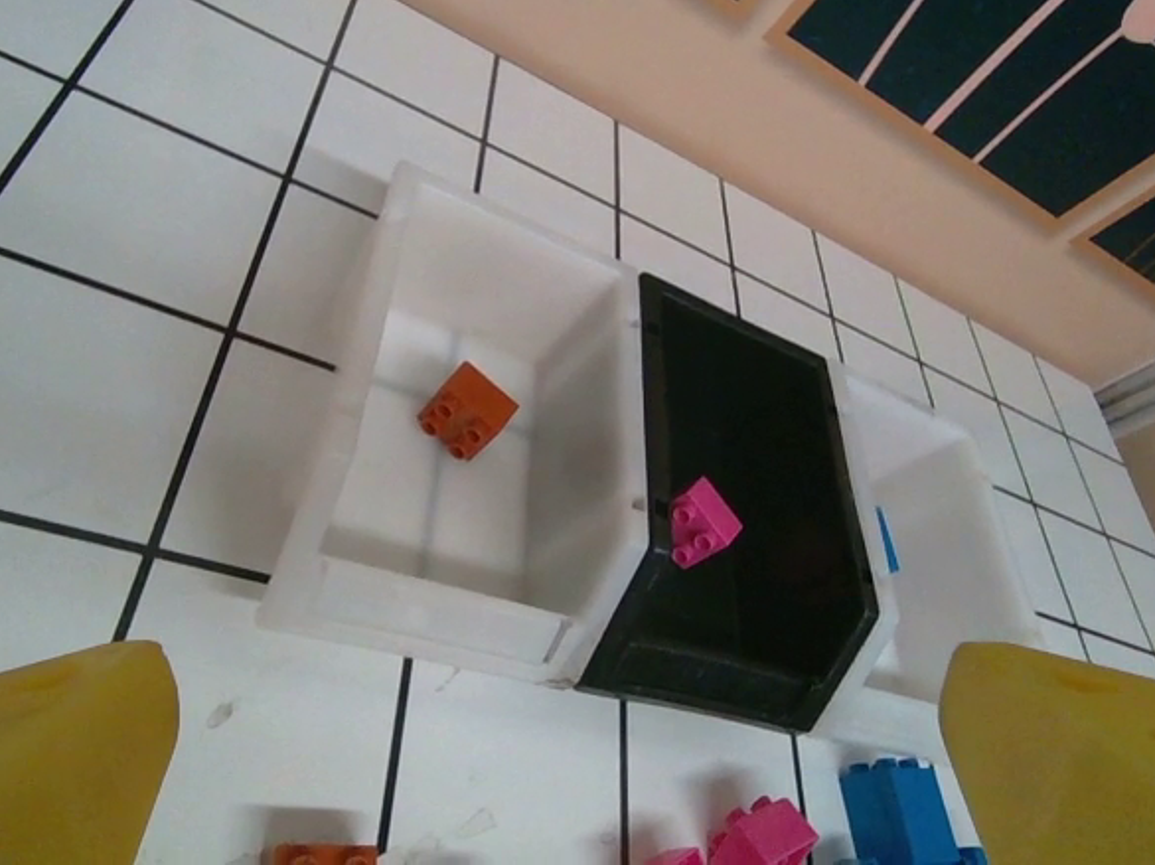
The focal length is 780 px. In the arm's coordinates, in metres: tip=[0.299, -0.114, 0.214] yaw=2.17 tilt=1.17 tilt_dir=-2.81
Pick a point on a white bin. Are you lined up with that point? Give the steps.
White bin: at (490, 563)
Spot straight below the gripper: (197, 847)
Gap right in the picture ~ 0.093 m
Gap up in the picture ~ 0.112 m
Picture right, in the arm's axes = (cos(yaw), sin(yaw)) = (cos(2.17), sin(2.17)) = (-0.564, 0.826)
Picture up, in the arm's axes = (-sin(yaw), cos(yaw)) = (-0.826, -0.564)
Move = gap right * picture right + gap up * picture up = 0.093 * (-0.564, 0.826) + 0.112 * (-0.826, -0.564) = (-0.145, 0.014) m
Target = tip + move = (0.299, -0.114) + (-0.145, 0.014) = (0.154, -0.100) m
Distance to move = sqrt((-0.145)**2 + 0.014**2) = 0.146 m
Lined up (within 0.02 m)? 0.146 >= 0.02, so no
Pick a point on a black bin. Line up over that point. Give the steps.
Black bin: at (753, 632)
Spot straight below the gripper: (197, 847)
Gap right in the picture ~ 0.229 m
Gap up in the picture ~ 0.101 m
Picture right, in the arm's axes = (cos(yaw), sin(yaw)) = (cos(2.17), sin(2.17)) = (-0.564, 0.826)
Picture up, in the arm's axes = (-sin(yaw), cos(yaw)) = (-0.826, -0.564)
Move = gap right * picture right + gap up * picture up = 0.229 * (-0.564, 0.826) + 0.101 * (-0.826, -0.564) = (-0.213, 0.132) m
Target = tip + move = (0.299, -0.114) + (-0.213, 0.132) = (0.086, 0.018) m
Distance to move = sqrt((-0.213)**2 + 0.132**2) = 0.251 m
Lined up before moving (within 0.02 m)? 0.251 >= 0.02, so no
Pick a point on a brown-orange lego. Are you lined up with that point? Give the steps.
Brown-orange lego: at (466, 411)
Spot straight below the gripper: (197, 847)
Gap right in the picture ~ 0.064 m
Gap up in the picture ~ 0.165 m
Picture right, in the arm's axes = (cos(yaw), sin(yaw)) = (cos(2.17), sin(2.17)) = (-0.564, 0.826)
Picture up, in the arm's axes = (-sin(yaw), cos(yaw)) = (-0.826, -0.564)
Move = gap right * picture right + gap up * picture up = 0.064 * (-0.564, 0.826) + 0.165 * (-0.826, -0.564) = (-0.172, -0.040) m
Target = tip + move = (0.299, -0.114) + (-0.172, -0.040) = (0.127, -0.154) m
Distance to move = sqrt((-0.172)**2 + (-0.040)**2) = 0.177 m
Lined up (within 0.02 m)? 0.177 >= 0.02, so no
